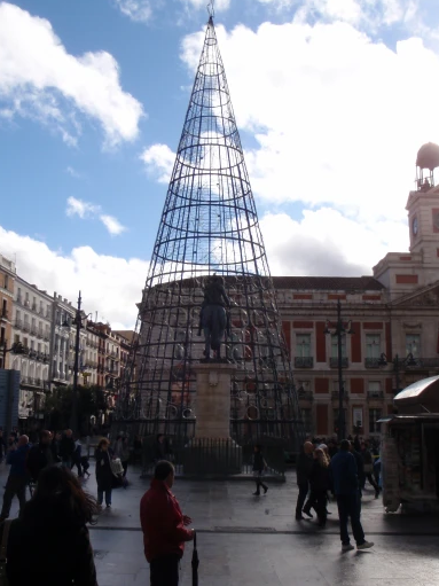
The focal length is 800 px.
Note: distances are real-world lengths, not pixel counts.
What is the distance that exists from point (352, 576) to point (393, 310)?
52.6 m

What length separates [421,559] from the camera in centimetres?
1005

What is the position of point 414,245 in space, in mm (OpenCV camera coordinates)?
(15615, -3763, 63741)

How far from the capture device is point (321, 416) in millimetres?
57842

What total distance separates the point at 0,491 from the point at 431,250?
4872cm

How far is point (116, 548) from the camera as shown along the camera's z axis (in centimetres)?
1045

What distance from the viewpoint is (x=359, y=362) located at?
58842 mm

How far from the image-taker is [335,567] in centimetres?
938

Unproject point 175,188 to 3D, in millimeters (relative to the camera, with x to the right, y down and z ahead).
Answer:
(-1494, -3584, 27487)

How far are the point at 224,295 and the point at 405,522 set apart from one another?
1313 centimetres

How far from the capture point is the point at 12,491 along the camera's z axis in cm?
1225

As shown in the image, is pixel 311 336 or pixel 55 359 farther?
pixel 55 359

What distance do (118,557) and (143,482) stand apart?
12072mm

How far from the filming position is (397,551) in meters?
10.7

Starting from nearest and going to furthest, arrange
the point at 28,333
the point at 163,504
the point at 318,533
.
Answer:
the point at 163,504 → the point at 318,533 → the point at 28,333

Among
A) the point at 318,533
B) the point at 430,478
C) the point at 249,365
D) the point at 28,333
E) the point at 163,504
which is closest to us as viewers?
the point at 163,504

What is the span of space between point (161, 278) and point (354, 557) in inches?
744

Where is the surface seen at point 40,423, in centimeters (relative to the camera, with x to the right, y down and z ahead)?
(-1083, 791, 4888)

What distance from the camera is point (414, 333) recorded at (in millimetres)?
59899

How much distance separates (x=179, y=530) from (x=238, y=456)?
17.9 metres

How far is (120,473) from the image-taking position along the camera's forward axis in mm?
13818

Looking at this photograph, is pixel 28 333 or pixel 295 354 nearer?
pixel 295 354

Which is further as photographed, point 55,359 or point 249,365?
point 55,359
